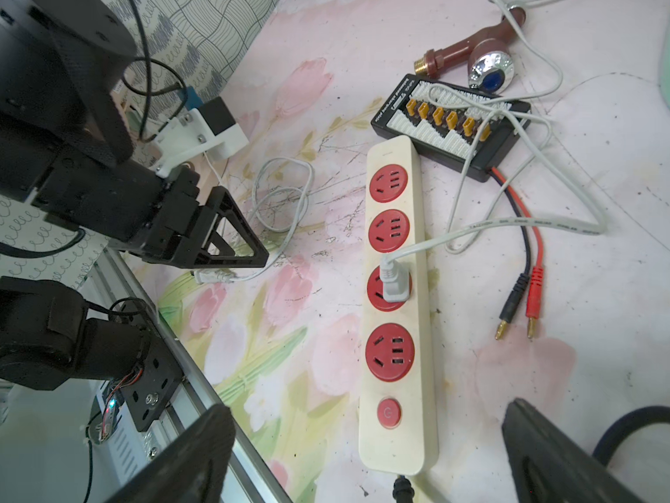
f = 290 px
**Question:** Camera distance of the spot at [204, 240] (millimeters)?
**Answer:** About 242 mm.

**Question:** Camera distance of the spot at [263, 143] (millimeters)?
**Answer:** About 461 mm.

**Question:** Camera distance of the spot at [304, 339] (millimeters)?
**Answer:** About 288 mm.

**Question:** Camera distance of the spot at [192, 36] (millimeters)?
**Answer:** About 606 mm.

